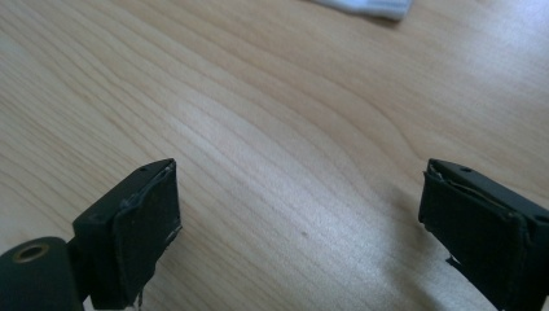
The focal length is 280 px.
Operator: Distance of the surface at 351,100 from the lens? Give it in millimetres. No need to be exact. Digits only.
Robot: 131
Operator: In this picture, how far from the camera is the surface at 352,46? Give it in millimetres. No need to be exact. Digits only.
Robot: 147
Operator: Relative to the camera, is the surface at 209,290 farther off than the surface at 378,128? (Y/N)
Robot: N.
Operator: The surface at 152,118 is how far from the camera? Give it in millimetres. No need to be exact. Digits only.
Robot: 133
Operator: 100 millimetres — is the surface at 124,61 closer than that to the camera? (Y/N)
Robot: N.
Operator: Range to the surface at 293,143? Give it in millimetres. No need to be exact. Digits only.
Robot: 123
